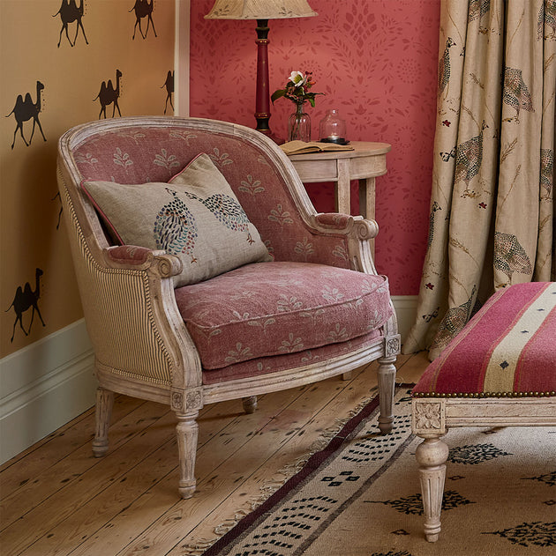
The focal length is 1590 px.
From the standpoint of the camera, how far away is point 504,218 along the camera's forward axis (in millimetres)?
6079

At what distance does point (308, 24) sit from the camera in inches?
256

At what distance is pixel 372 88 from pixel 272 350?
259 cm

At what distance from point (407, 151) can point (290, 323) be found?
2537 mm

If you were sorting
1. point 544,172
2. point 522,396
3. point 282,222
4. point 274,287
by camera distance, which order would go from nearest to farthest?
point 522,396
point 274,287
point 282,222
point 544,172

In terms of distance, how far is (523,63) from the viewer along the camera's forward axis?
234 inches

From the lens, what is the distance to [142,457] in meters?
4.55

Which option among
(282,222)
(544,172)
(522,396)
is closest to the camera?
(522,396)

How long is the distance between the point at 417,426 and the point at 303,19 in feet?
11.0

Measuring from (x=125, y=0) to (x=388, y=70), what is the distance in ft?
4.15

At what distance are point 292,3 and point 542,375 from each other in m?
2.81

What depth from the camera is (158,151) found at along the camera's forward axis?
198 inches

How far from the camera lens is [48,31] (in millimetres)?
4776

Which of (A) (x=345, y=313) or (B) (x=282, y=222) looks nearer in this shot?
(A) (x=345, y=313)

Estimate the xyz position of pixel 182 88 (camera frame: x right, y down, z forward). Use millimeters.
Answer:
(-404, -801, 6703)

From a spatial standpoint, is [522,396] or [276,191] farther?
[276,191]

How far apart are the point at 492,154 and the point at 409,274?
2.70ft

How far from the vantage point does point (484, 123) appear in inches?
240

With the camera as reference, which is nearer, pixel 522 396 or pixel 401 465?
pixel 522 396

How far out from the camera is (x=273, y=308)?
4103 mm

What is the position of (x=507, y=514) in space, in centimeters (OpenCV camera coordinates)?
(54, 56, 374)

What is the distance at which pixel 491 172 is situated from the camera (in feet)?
20.1

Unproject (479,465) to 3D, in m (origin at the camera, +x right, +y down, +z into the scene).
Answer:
(0.55, 0.51, 4.29)
